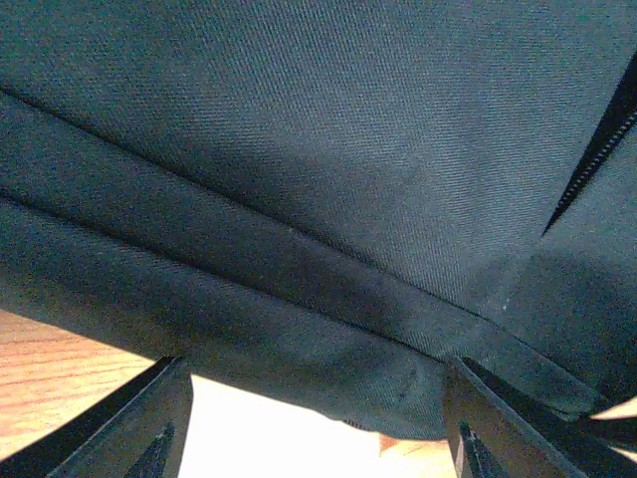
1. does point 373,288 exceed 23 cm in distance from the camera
No.
